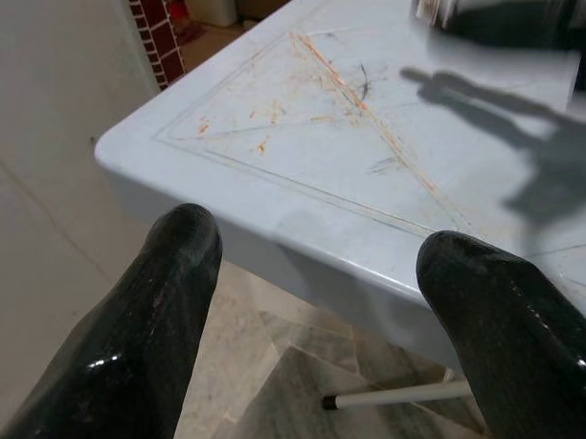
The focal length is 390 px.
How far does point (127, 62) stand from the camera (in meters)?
0.65

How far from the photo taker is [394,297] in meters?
0.15

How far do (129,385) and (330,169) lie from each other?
0.488 ft

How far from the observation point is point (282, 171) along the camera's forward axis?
19.1cm

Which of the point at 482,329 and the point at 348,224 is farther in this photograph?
the point at 348,224

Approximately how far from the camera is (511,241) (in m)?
0.15

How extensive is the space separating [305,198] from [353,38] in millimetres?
168

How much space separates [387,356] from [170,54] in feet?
2.46

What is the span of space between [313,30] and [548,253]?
23.5 centimetres

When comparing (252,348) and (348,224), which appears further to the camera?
(252,348)

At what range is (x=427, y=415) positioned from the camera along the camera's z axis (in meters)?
0.78

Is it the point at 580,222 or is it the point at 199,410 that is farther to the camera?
the point at 199,410

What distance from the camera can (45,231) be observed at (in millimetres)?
640

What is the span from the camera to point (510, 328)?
6.6cm

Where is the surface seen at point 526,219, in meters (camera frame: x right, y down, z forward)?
(0.099, 0.000, 0.161)

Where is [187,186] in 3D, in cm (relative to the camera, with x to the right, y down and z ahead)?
(-5.2, -1.6, 18.9)

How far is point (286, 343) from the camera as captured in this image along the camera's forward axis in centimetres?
87.5
